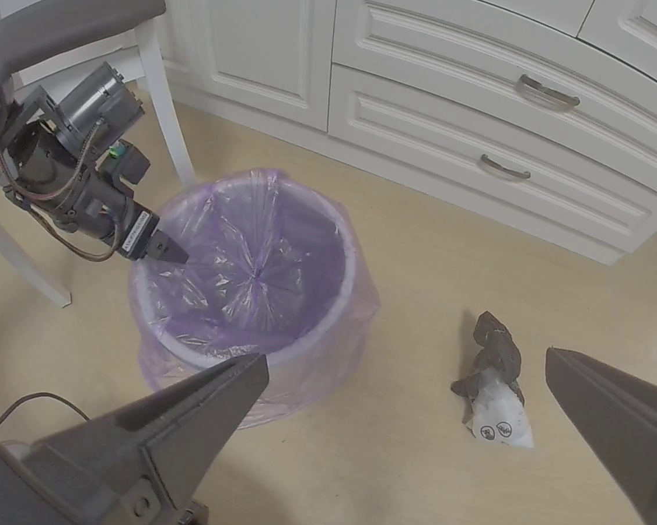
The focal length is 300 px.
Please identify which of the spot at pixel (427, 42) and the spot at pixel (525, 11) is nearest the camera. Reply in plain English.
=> Looking at the spot at pixel (427, 42) and the spot at pixel (525, 11), what sits nearer the lens is the spot at pixel (525, 11).
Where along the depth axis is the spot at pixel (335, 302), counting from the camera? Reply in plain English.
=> In this image, the depth of the spot at pixel (335, 302) is roughly 29.4 centimeters.
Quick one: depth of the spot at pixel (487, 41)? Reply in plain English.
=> The depth at the spot at pixel (487, 41) is 34.3 centimeters.
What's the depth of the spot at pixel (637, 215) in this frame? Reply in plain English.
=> The estimated depth of the spot at pixel (637, 215) from the camera is 41.9 centimeters.
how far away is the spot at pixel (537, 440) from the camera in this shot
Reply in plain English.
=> The spot at pixel (537, 440) has a depth from the camera of 40.9 centimeters.
